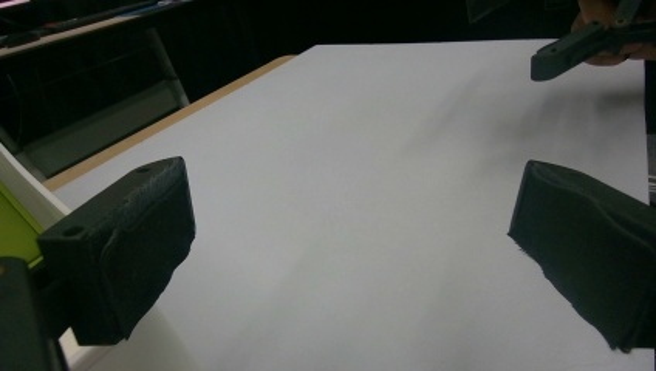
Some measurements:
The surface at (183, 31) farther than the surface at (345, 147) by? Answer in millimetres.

1854

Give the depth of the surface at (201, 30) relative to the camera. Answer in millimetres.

2288

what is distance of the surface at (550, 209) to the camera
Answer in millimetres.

77

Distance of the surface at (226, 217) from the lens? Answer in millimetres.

281

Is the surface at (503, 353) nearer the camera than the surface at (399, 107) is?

yep

